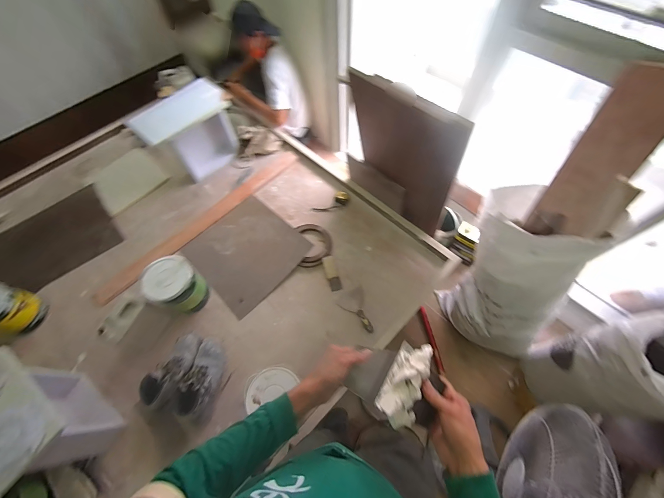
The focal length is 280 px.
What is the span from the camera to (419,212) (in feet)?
3.978

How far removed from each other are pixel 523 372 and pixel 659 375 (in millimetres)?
578

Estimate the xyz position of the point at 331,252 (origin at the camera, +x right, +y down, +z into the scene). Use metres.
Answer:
(-0.001, 0.015, 1.340)

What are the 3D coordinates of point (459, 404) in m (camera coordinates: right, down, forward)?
(0.200, 0.244, 0.441)

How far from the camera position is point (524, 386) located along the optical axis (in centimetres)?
130.8

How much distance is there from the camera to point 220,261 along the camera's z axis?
1.288 m

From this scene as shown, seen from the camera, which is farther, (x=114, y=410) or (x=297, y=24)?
(x=297, y=24)

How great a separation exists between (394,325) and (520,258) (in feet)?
1.706

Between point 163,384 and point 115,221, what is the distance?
0.927m

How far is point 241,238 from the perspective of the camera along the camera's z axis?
53.62 inches

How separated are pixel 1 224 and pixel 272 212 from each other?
1.416 metres

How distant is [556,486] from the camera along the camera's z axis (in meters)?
0.624

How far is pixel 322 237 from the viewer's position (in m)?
1.377

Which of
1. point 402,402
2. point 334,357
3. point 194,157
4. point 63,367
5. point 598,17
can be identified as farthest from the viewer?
point 194,157

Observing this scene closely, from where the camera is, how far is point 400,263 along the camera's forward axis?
4.291ft

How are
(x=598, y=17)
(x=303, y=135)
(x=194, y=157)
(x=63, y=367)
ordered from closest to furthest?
(x=598, y=17) → (x=63, y=367) → (x=194, y=157) → (x=303, y=135)

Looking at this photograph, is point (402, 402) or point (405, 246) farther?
point (405, 246)

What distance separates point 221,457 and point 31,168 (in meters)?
2.406

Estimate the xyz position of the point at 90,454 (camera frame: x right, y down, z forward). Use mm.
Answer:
(-797, 676, 925)

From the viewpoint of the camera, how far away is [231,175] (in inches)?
60.98

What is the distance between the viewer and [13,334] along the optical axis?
1161 mm

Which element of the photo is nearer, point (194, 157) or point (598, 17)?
point (598, 17)

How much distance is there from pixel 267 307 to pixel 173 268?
40.4 cm
